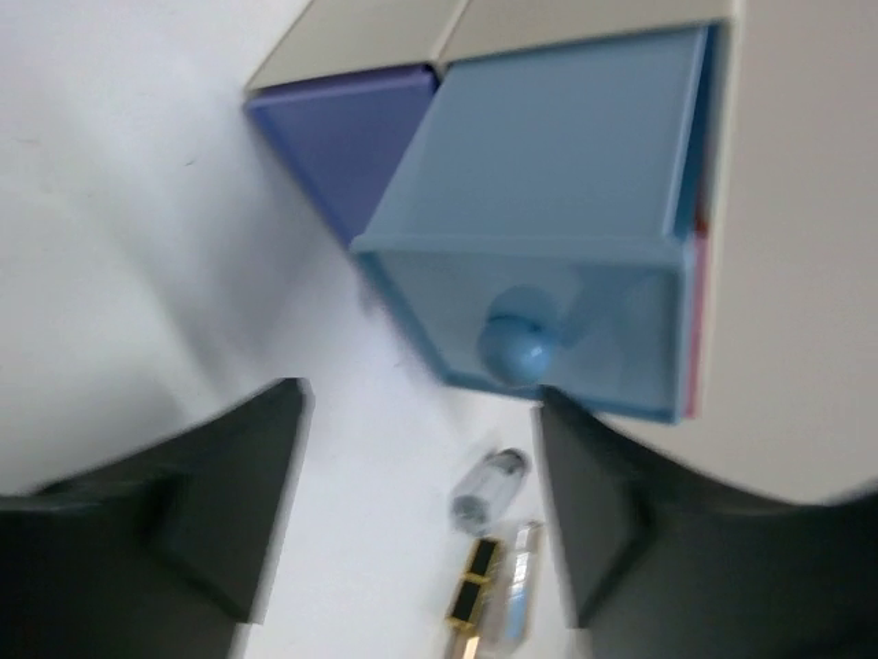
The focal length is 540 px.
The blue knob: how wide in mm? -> 19 millimetres
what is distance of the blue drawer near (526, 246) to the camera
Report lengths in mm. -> 115 millimetres
